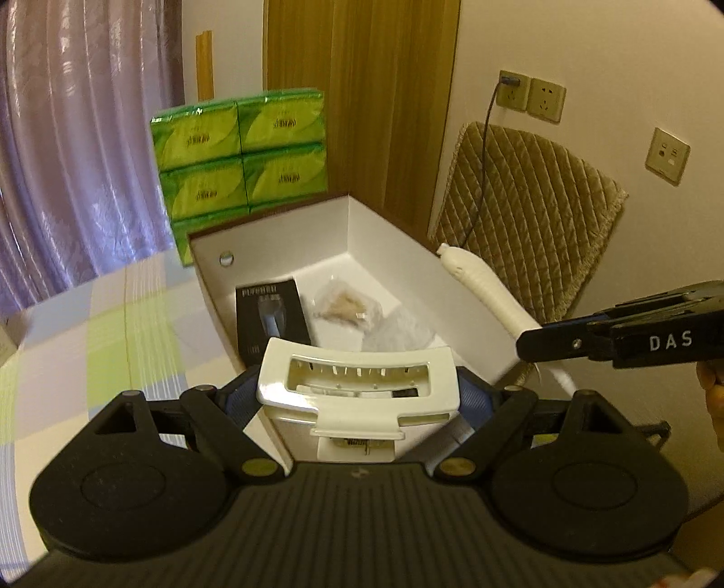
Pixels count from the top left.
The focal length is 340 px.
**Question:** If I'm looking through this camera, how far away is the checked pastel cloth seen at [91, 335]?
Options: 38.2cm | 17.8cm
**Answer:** 38.2cm

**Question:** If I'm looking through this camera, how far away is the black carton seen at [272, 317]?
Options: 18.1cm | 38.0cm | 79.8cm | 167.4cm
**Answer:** 38.0cm

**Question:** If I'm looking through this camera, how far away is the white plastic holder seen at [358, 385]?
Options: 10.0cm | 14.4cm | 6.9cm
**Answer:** 14.4cm

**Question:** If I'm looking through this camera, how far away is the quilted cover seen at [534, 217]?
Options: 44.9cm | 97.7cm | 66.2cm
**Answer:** 66.2cm

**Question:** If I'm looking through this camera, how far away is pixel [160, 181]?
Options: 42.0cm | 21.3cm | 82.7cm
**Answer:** 42.0cm

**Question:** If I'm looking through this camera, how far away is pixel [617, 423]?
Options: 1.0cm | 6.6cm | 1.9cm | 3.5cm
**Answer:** 6.6cm

